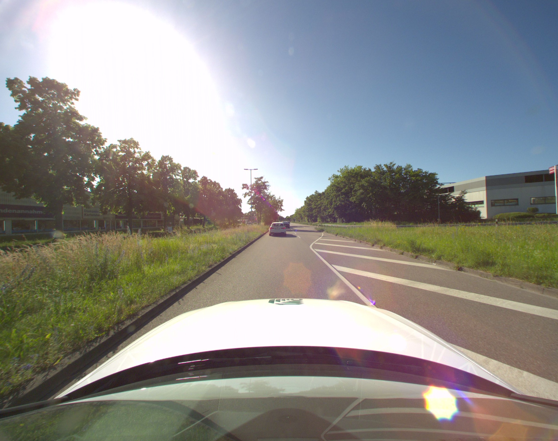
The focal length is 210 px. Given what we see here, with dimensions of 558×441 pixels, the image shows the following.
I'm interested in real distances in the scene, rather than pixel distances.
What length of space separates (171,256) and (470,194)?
175ft

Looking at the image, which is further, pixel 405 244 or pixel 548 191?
pixel 548 191

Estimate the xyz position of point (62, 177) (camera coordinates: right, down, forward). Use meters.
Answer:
(-22.31, -4.12, 21.12)

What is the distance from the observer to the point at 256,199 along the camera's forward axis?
4200cm

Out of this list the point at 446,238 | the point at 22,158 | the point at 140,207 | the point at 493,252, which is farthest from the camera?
the point at 140,207

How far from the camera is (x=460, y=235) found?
11.8 metres

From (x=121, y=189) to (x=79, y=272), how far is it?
3411 centimetres

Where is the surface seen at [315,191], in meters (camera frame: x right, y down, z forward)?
(12.24, -10.31, 78.27)

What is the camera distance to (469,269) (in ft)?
19.7

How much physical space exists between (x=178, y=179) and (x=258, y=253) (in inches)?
1578

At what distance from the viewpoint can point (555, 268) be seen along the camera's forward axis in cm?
480

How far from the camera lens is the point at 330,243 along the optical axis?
1375cm

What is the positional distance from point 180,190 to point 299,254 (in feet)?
159

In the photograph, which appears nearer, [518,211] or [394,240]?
[394,240]

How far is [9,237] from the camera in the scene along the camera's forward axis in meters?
22.9

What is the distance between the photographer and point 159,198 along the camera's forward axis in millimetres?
32517

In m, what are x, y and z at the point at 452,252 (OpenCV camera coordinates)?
(5.80, 1.12, 7.13)

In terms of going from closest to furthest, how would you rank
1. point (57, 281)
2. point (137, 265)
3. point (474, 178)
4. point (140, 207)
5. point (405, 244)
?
point (57, 281), point (137, 265), point (405, 244), point (140, 207), point (474, 178)

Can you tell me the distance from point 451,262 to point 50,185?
3055 cm

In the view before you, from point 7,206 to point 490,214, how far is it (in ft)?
232

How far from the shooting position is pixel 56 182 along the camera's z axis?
20.9 m

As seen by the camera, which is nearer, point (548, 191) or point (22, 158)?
point (22, 158)

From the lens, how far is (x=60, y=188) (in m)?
22.4
